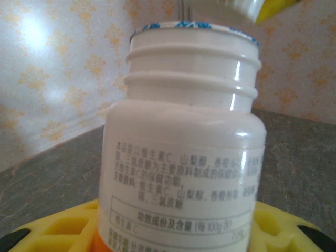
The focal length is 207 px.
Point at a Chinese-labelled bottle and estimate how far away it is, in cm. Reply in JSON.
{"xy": [184, 157], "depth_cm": 4.8}
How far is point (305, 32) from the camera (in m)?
0.499
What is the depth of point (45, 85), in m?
0.444
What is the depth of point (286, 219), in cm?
6.4
